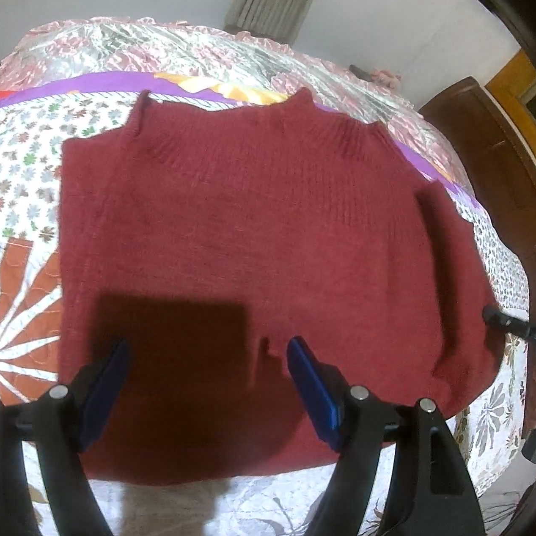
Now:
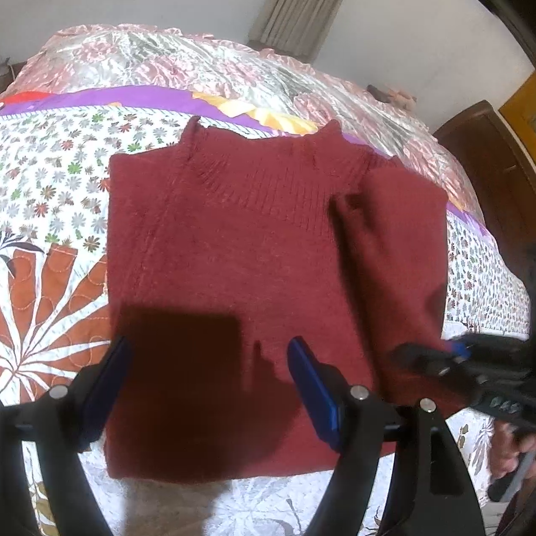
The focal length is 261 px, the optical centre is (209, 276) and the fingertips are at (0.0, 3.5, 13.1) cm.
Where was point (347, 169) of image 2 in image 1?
[321, 136]
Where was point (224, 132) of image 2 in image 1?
[181, 106]
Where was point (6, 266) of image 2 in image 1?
out of view
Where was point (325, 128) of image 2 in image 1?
[294, 96]
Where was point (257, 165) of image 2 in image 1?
[217, 136]
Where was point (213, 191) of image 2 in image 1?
[166, 165]
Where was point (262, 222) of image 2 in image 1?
[224, 195]
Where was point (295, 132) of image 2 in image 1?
[262, 102]
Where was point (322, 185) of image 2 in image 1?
[292, 153]
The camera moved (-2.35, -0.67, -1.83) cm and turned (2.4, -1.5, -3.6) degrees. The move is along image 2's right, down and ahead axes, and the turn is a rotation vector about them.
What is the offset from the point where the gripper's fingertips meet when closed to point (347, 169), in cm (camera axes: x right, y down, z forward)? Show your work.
In image 1: (321, 136)
Lens distortion: too large to triangulate
Depth by eye ≈ 22.1 cm
Right of the camera ≈ 14.1 cm
Down from the camera ≈ -10.8 cm
Offset = (right, down, depth) - fingertips = (14.1, -10.8, 22.1) - (0.0, 3.5, 13.1) = (14.1, -14.3, 9.0) cm
Between the fingers? no
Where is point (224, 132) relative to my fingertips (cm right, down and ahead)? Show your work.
In image 1: (181, 106)
Lens distortion: too large to triangulate
Depth by eye ≈ 21.0 cm
Right of the camera ≈ 1.4 cm
Down from the camera ≈ -13.0 cm
Offset = (right, down, depth) - fingertips = (1.4, -13.0, 21.0) - (0.0, 3.5, 13.1) = (1.4, -16.5, 7.9) cm
Between the fingers? no
